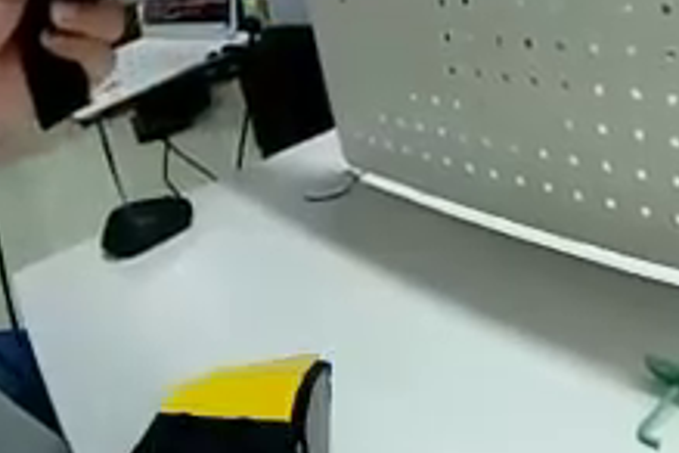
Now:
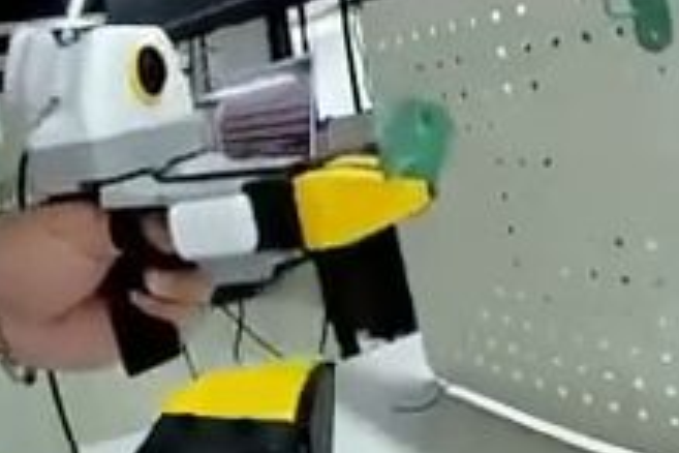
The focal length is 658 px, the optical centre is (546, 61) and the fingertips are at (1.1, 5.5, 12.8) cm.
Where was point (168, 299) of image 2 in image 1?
[73, 33]
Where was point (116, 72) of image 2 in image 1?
out of view
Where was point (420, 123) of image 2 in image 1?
out of view
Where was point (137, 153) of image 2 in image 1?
out of view
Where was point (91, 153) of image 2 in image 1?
out of view
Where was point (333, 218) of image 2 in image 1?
out of view
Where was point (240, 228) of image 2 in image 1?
out of view
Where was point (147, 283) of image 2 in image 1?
[53, 18]
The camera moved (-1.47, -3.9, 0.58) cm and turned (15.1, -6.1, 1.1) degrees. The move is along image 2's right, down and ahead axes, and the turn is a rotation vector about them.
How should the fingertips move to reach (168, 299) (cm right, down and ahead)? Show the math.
Match in image 1: (73, 33)
Lens distortion: too large to triangulate
Depth ≈ 23.4 cm
Right of the camera ≈ -16.2 cm
Down from the camera ≈ 10.2 cm
Offset = (right, down, depth) - fingertips = (-16.2, 10.2, 23.4) - (1.1, 5.5, 12.8) = (-17.3, 4.7, 10.6) cm
Is that point where the fingertips would close? no
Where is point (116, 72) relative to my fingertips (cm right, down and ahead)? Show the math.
Match in image 1: out of view, so can't triangulate
Depth ≈ 22.9 cm
Right of the camera ≈ -17.8 cm
Down from the camera ≈ 0.5 cm
Offset = (right, down, depth) - fingertips = (-17.8, 0.5, 22.9) - (1.1, 5.5, 12.8) = (-18.9, -5.0, 10.1) cm
Is that point where the fingertips would close? no
